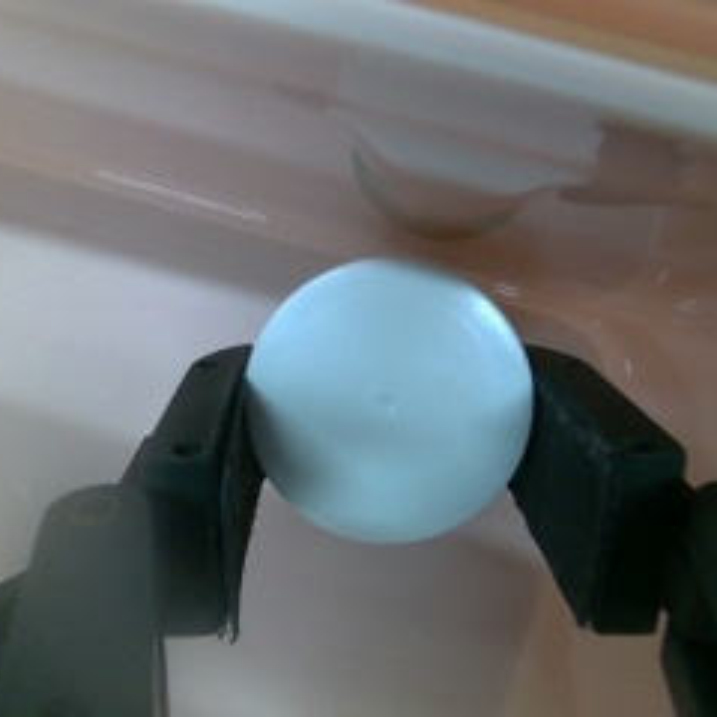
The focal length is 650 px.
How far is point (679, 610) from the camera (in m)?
0.07
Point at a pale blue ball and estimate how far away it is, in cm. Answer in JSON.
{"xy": [386, 404], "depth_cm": 8.9}
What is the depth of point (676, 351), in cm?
16.0
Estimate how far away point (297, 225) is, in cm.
16.1
